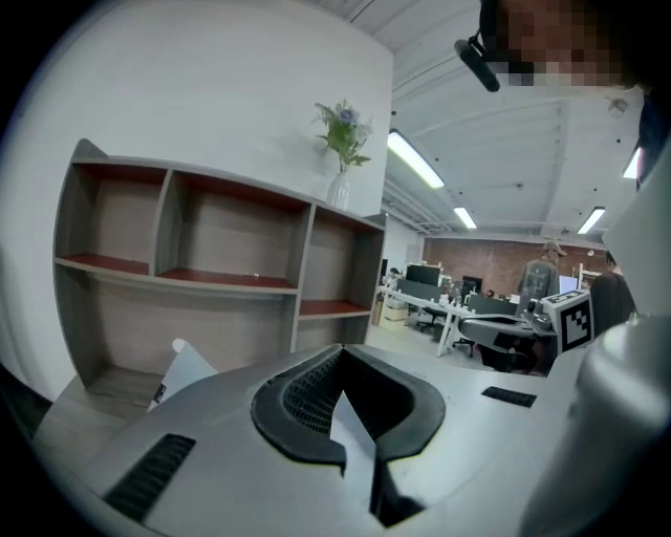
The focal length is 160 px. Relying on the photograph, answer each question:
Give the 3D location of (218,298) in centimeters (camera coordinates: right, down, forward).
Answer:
(-31.9, 8.0, 36.3)

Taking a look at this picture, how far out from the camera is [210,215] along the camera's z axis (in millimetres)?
333

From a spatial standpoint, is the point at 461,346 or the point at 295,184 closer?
the point at 295,184

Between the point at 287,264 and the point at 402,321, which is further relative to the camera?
the point at 402,321

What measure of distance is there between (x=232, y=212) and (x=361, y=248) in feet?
1.401

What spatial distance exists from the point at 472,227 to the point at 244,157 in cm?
450.5

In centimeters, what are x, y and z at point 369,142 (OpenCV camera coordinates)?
(13.8, -54.8, 57.2)

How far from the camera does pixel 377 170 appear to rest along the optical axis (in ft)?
2.016

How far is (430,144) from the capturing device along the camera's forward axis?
1.575 metres

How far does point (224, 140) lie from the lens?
1.009ft

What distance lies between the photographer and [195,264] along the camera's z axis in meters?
0.329

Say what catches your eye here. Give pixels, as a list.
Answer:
- curved white wall [209, 84]

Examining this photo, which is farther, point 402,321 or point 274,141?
point 402,321

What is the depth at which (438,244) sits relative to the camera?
171.69 inches

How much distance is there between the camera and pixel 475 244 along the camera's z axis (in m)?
3.588

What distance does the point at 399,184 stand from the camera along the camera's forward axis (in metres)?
2.751

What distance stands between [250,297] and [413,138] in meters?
2.428

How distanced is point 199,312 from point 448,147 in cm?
275.0
